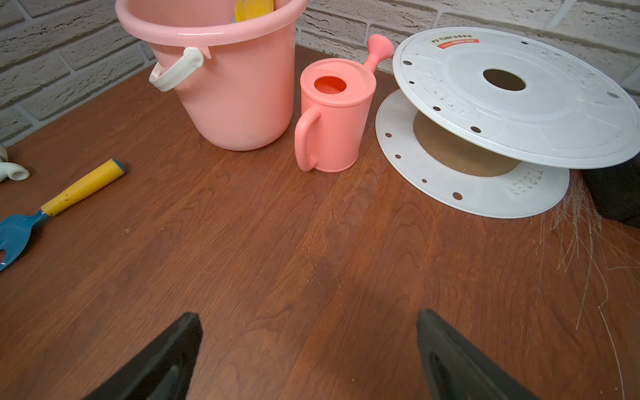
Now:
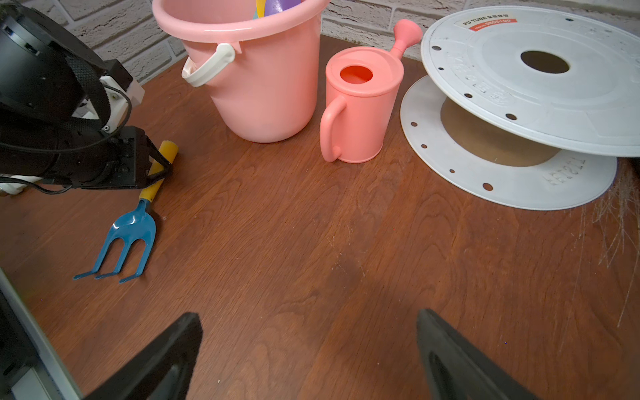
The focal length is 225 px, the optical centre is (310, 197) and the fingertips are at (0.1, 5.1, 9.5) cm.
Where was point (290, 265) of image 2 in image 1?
[264, 279]
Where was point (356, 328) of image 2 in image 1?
[331, 343]
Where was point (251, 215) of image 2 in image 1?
[223, 226]
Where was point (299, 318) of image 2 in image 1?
[272, 335]
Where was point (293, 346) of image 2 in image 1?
[264, 366]
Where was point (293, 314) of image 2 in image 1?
[265, 331]
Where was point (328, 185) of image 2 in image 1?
[304, 194]
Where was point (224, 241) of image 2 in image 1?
[193, 255]
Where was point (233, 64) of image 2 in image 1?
[202, 69]
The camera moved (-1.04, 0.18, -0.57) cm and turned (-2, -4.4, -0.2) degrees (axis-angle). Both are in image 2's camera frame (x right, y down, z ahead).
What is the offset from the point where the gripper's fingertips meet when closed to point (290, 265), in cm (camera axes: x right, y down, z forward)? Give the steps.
Match in image 1: (264, 279)
Lens distortion: small
Corrected for the turn = (264, 279) rotated by (2, 4.4, 0.2) degrees = (282, 269)
Shift in x = 282 − 290 = -8 px, too small to triangulate
Estimated depth ≈ 28.0 cm
Right of the camera ≈ -2.4 cm
Down from the camera ≈ 8.0 cm
From the fingertips = (right, down, depth) − fingertips = (-2.4, 8.0, 28.0) − (0.1, 5.1, 9.5) = (-2.5, 2.9, 18.5) cm
Between the fingers? no
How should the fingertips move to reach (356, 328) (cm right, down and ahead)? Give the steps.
Match in image 1: (331, 343)
Lens distortion: small
Corrected for the turn = (331, 343) rotated by (2, 4.4, 0.2) degrees = (347, 334)
Shift in x = 347 − 356 = -9 px, too small to triangulate
Estimated depth ≈ 24.0 cm
Right of the camera ≈ 5.0 cm
Down from the camera ≈ 13.2 cm
From the fingertips = (right, down, depth) − fingertips = (5.0, 13.2, 24.0) − (0.1, 5.1, 9.5) = (4.9, 8.1, 14.5) cm
Between the fingers? no
